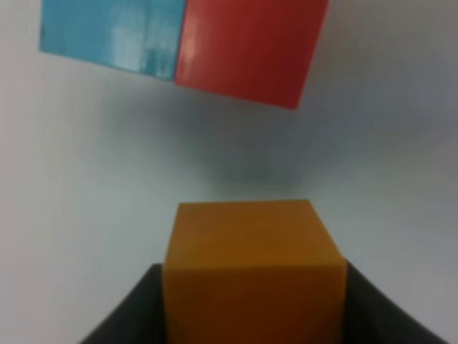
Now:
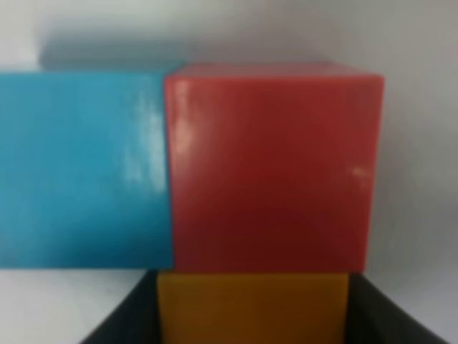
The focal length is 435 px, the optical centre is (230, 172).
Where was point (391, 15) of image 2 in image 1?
out of view
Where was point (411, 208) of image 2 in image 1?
[373, 81]
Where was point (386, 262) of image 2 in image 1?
[347, 121]
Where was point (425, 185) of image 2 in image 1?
[386, 65]
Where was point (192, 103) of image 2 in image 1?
out of view
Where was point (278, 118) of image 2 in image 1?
out of view
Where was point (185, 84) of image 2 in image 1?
out of view
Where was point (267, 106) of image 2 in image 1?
out of view
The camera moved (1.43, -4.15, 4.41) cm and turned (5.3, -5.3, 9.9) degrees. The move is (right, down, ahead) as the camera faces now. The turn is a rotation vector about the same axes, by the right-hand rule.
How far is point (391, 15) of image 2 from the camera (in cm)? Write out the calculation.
In image 1: out of view, so can't triangulate
Depth by eye: about 11.5 cm
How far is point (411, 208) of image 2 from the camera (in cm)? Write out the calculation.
In image 1: (373, 81)
Lens distortion: small
With the camera's turn undone = (373, 81) rotated by (-5.3, 5.3, -9.9) degrees = (401, 93)
Parallax in y = 93 - 208 = -115 px
Pixels from centre = 93 - 172 = -79 px
Depth = (focal length * move down - pixels from centre * move ahead) / parallax = (435 * (-4.15) - (-79) * 4.41) / (-115) = (-1805.25 - (-348.39)) / (-115) = -1456.86 / (-115) = 12.7 cm
